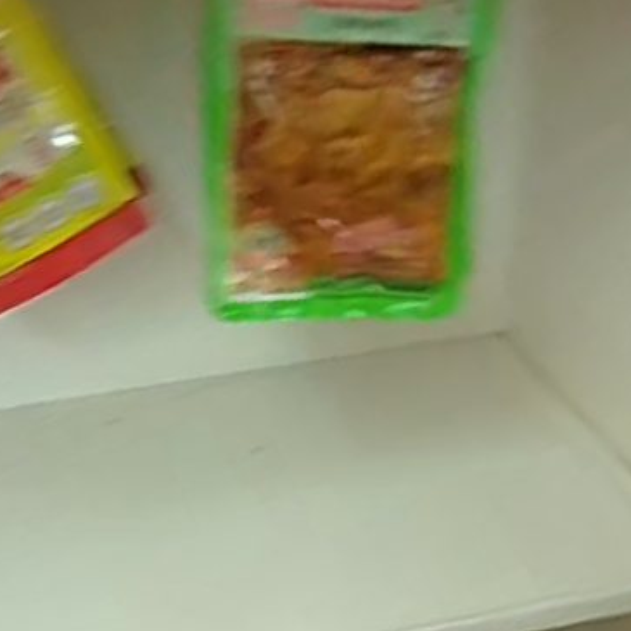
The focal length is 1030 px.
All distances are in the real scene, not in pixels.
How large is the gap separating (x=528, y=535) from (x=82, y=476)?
303mm

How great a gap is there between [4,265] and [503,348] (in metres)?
0.410

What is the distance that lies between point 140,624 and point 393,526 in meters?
0.184

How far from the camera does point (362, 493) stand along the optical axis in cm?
71.2

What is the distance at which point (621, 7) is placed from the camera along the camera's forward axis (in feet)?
2.053

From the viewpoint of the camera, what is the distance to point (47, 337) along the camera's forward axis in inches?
29.99

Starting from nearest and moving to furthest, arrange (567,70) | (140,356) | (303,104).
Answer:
1. (303,104)
2. (567,70)
3. (140,356)

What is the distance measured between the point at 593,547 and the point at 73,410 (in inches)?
14.30

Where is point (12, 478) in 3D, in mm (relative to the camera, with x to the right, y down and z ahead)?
(-209, 112, 690)

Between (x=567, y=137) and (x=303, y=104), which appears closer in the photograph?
(x=303, y=104)

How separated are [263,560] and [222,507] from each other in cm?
4.7

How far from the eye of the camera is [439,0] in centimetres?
52.4

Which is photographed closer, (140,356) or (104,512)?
(104,512)

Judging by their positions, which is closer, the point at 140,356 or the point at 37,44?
the point at 37,44

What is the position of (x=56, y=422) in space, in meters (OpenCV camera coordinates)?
(-0.184, 0.076, 0.716)

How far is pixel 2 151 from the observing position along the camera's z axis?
574mm

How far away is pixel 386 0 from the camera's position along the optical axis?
519mm

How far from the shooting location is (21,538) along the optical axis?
0.665 m

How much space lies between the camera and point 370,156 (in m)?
0.535

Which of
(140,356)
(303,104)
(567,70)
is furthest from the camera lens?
(140,356)

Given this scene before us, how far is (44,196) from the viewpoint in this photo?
1.902 feet

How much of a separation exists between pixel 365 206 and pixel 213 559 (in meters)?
0.286

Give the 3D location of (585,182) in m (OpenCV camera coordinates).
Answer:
(0.168, -0.083, 0.675)
